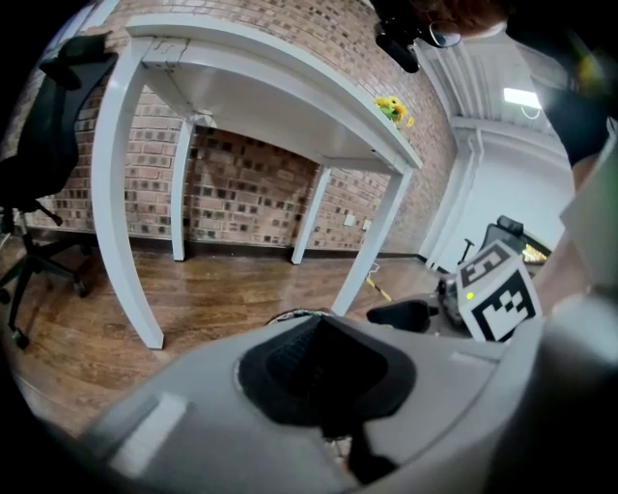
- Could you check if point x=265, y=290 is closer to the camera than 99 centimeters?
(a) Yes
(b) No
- a
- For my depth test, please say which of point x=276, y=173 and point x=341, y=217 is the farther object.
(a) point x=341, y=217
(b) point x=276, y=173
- a
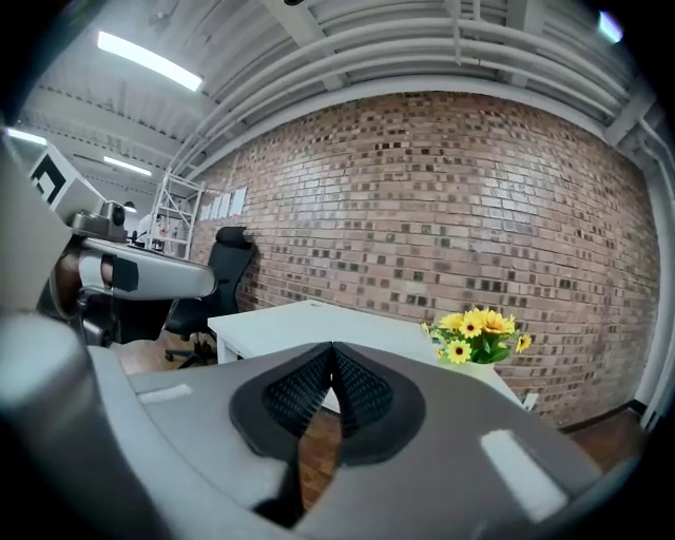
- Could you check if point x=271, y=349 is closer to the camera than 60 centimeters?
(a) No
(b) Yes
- b
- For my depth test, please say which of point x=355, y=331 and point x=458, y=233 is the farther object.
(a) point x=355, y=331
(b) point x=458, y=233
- b
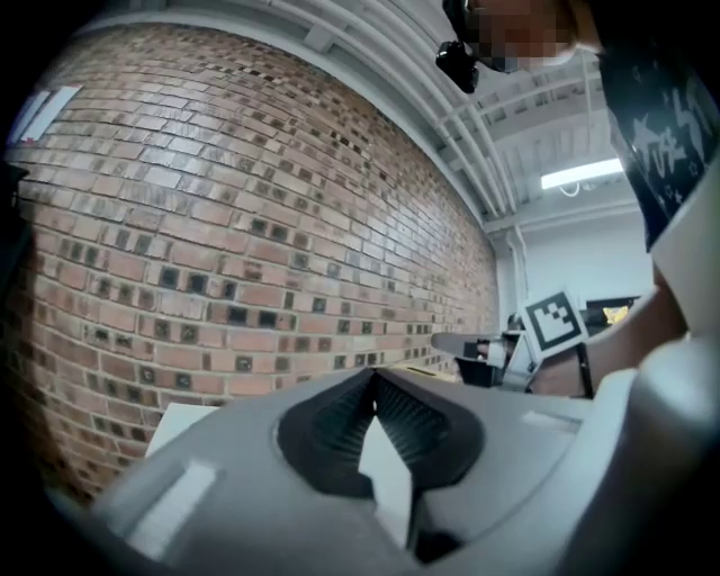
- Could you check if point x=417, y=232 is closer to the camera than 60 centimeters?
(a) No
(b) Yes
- a
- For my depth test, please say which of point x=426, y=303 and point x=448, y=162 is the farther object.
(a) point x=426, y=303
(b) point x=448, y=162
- b
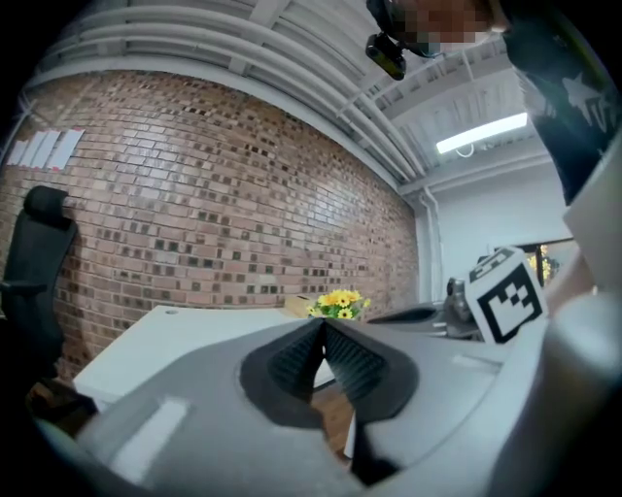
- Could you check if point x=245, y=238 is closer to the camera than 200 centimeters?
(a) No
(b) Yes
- b
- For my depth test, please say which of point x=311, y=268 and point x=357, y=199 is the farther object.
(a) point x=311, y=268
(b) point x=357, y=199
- b
